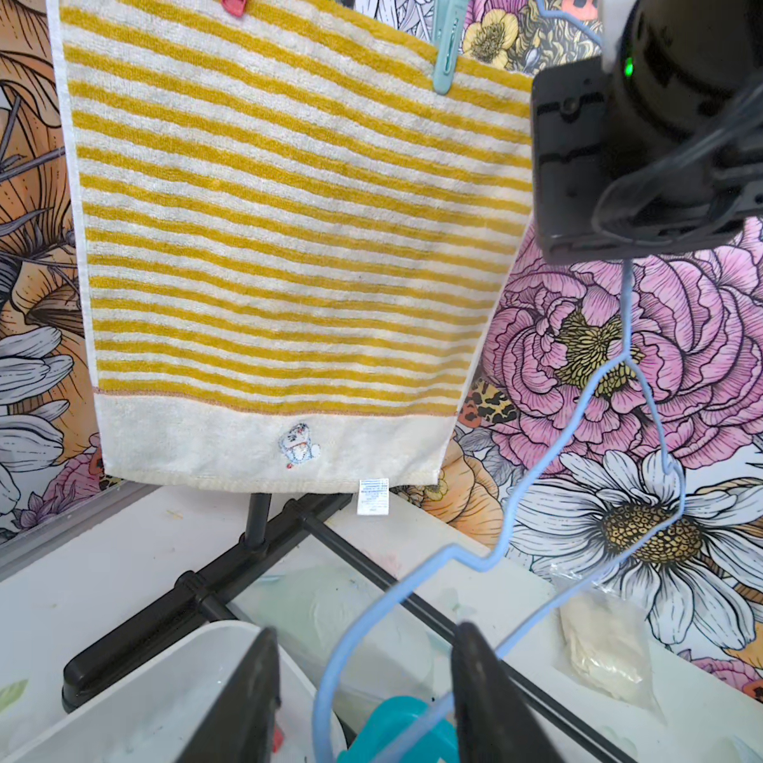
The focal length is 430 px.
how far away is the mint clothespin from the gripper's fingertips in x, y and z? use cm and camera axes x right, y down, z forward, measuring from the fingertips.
(5.0, -26.5, 17.3)
